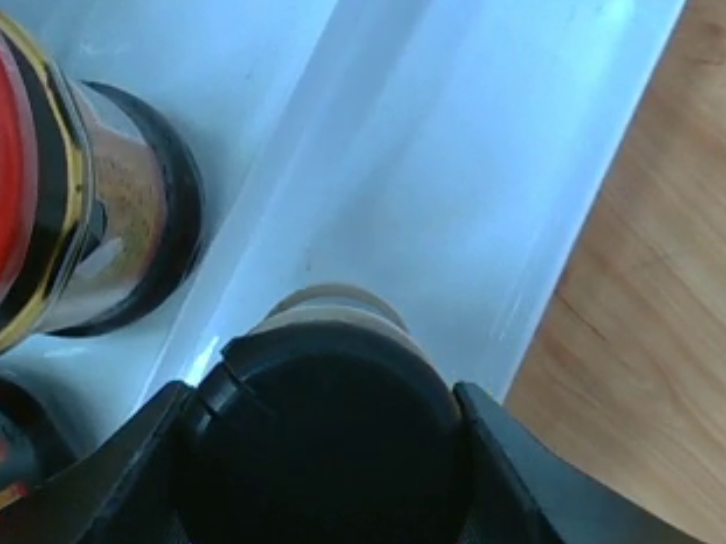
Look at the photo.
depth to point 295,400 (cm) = 12.5
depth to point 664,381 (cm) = 25.3
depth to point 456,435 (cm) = 12.8
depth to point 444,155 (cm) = 25.2
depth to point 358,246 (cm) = 25.3
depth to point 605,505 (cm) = 9.5
